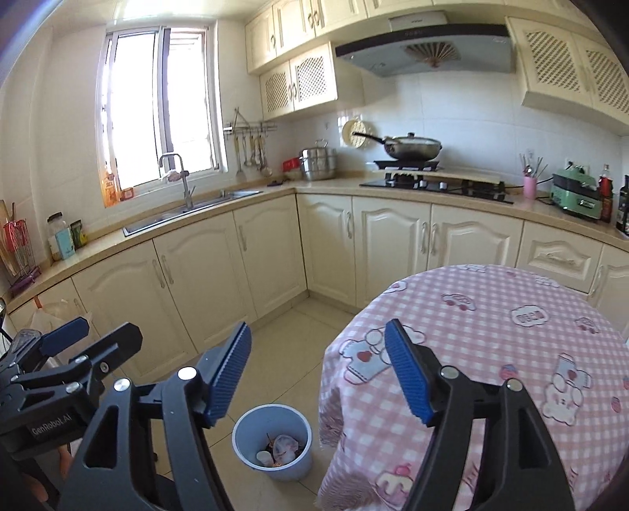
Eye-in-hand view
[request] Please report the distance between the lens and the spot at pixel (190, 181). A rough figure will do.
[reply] 1.4 meters
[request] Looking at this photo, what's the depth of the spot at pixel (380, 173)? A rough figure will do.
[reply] 1.6 meters
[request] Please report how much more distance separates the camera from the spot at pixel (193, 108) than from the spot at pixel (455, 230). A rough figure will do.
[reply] 0.5 meters
